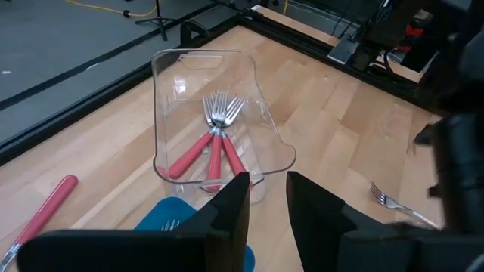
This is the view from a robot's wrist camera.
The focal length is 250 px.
Operator: What is the two-direction offset between the gripper axis and the silver fork seen at (387,201)?
(A) 22.7 centimeters to the right, 18.1 centimeters up
(B) 22.7 centimeters to the right, 18.1 centimeters down
(C) 22.7 centimeters to the left, 18.1 centimeters up
(D) 22.7 centimeters to the left, 18.1 centimeters down
Robot: (B)
Operator: How far do I shift left or right to line up with the pink handle seen at (64,188)?
(A) 25.4 centimeters to the left
(B) 25.4 centimeters to the right
Robot: (A)
Operator: In the direction the fingers point, how far is the pink handle seen at (64,188) ahead of the jaws?
(A) 9.7 centimeters
(B) 5.0 centimeters
(C) 18.8 centimeters
Robot: (C)
Operator: Looking down the gripper's axis, how far ahead of the tips is the silver fork seen at (387,201)?
(A) 24.8 centimeters
(B) 54.1 centimeters
Robot: (A)
